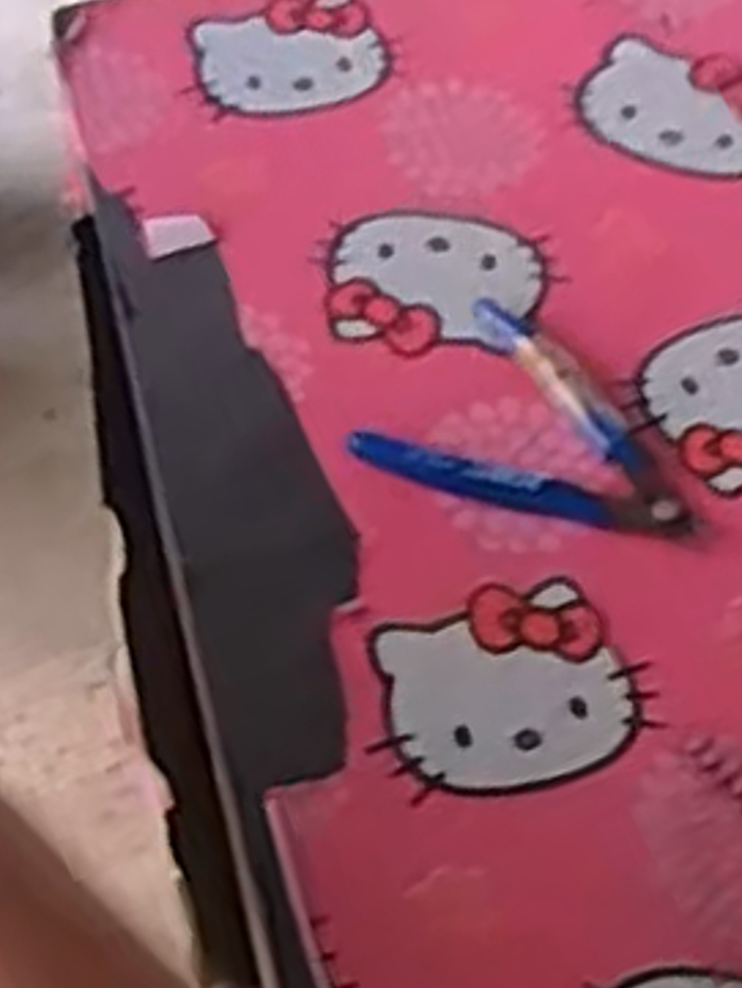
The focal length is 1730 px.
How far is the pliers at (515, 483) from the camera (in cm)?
59.3
